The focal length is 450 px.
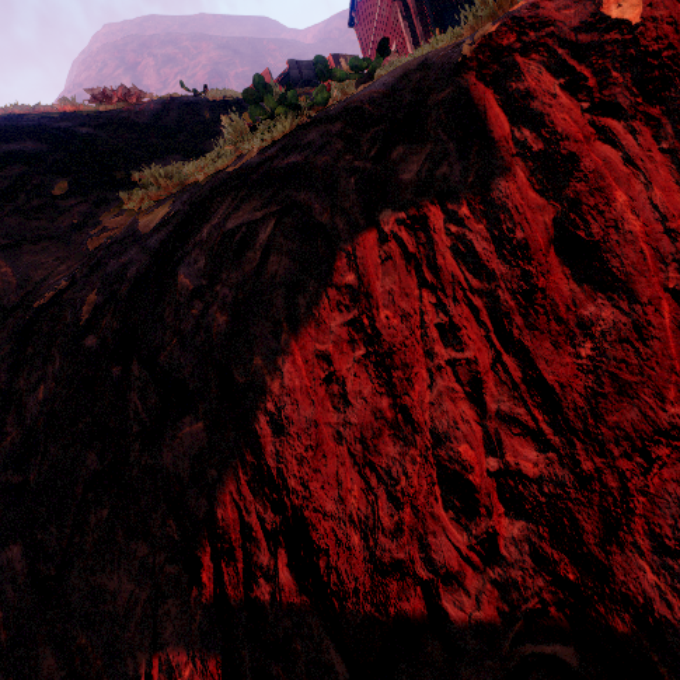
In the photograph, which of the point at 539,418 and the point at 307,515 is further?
the point at 307,515

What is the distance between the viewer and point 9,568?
3246mm

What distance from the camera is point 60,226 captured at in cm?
588

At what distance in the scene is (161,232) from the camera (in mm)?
4265

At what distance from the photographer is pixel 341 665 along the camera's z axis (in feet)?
6.60

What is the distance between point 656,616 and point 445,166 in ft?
7.37

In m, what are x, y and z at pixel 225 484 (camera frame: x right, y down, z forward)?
(-0.66, 0.85, 2.61)

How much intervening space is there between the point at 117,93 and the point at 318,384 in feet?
37.1

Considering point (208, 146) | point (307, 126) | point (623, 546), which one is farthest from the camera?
point (208, 146)

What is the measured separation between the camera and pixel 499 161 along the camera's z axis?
2285mm

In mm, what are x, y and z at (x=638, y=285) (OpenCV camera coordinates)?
(1263, -225, 1840)

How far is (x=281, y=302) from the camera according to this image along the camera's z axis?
2.75m

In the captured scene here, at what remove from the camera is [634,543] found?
5.29 feet

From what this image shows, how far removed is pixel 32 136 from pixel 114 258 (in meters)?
4.65

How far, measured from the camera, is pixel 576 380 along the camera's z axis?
186 cm

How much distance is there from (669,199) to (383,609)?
2208 millimetres

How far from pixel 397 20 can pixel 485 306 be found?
18.9 metres

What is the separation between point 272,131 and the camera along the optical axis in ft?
14.2

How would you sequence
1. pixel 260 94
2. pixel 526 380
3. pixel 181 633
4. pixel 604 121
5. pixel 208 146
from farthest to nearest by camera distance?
pixel 208 146, pixel 260 94, pixel 181 633, pixel 604 121, pixel 526 380

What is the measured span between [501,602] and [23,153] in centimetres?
842

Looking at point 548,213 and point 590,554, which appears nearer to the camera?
point 590,554

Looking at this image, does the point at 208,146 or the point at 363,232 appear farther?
the point at 208,146

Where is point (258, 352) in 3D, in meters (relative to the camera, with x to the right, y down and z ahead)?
(-0.48, 0.09, 2.72)
